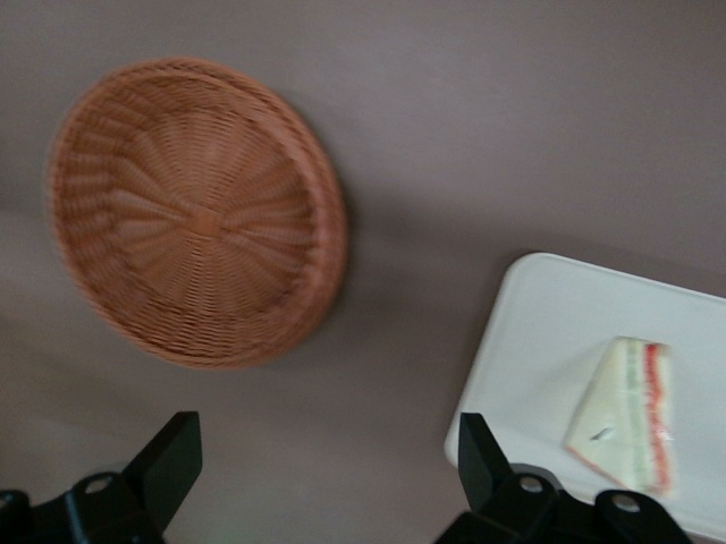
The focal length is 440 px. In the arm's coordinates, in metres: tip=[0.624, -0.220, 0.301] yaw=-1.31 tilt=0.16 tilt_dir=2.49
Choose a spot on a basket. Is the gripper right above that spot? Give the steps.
Basket: pixel (197, 212)
Spot straight below the gripper: (389, 253)
Error right in the picture: about -0.196 m
Error up in the picture: about 0.042 m
Picture right, in the arm's axes = (cos(yaw), sin(yaw)) = (cos(-1.31), sin(-1.31)) = (0.258, -0.966)
Picture up, in the arm's axes = (-sin(yaw), cos(yaw)) = (0.966, 0.258)
Move = error right * picture right + error up * picture up = -0.196 * (0.258, -0.966) + 0.042 * (0.966, 0.258) = (-0.010, 0.200) m
Goal = tip + move = (0.624, -0.220) + (-0.010, 0.200) = (0.614, -0.020) m
Distance to move = sqrt((-0.010)^2 + 0.200^2) = 0.200 m
Lined up (within 0.02 m)? 0.200 >= 0.02, so no
